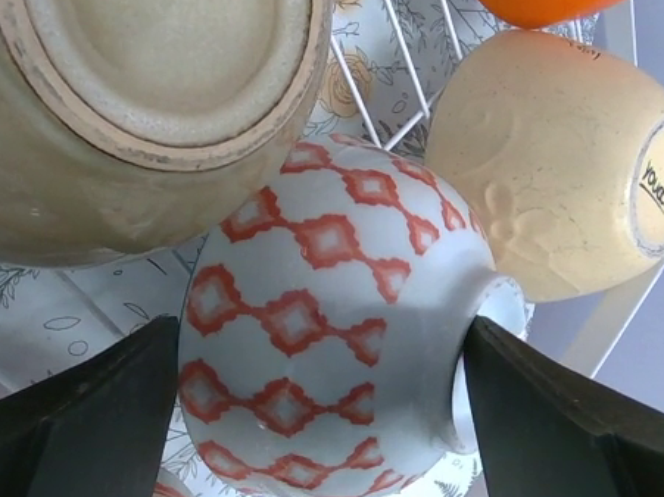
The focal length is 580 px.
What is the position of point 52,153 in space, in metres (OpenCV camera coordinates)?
(-0.039, -0.013, 0.080)

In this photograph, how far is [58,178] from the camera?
83 millimetres

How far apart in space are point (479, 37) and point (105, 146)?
25.1 cm

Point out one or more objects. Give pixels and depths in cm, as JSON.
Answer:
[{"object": "large beige bowl", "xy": [92, 58], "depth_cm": 7.8}]

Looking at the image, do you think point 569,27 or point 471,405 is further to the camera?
point 569,27

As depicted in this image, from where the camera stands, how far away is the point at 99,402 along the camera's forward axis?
0.095 metres

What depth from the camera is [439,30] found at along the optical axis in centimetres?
27.3

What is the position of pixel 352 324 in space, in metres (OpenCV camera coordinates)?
(0.005, 0.017, 0.127)

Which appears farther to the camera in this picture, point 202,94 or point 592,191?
point 592,191

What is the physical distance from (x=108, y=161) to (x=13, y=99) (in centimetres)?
1.5

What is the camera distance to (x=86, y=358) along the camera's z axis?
0.648 ft

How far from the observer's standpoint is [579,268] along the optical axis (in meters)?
0.188

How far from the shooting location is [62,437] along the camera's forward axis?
8.2cm

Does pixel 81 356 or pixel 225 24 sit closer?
pixel 225 24

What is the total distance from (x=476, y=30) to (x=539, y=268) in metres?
0.152

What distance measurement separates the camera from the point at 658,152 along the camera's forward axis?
0.190m

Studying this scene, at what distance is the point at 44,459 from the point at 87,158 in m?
0.042

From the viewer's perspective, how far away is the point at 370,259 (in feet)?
0.429
